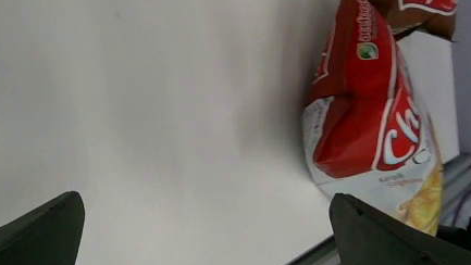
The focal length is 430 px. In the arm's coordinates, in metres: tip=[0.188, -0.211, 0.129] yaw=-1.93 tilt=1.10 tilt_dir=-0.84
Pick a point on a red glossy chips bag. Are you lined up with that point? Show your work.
Red glossy chips bag: at (371, 149)
Going straight down, the gripper lands at: (68, 190)
Gap right in the picture ~ 0.195 m
Gap up in the picture ~ 0.029 m
Picture right, in the arm's axes = (cos(yaw), sin(yaw)) = (cos(-1.93), sin(-1.93)) = (-0.352, -0.936)
Picture up, in the arm's axes = (-sin(yaw), cos(yaw)) = (0.936, -0.352)
Move = gap right * picture right + gap up * picture up = 0.195 * (-0.352, -0.936) + 0.029 * (0.936, -0.352) = (-0.041, -0.193) m
New position = tip + move = (0.188, -0.211) + (-0.041, -0.193) = (0.147, -0.404) m
Distance to move = sqrt((-0.041)**2 + (-0.193)**2) = 0.197 m
Lined up (within 0.02 m)? 0.197 >= 0.02, so no
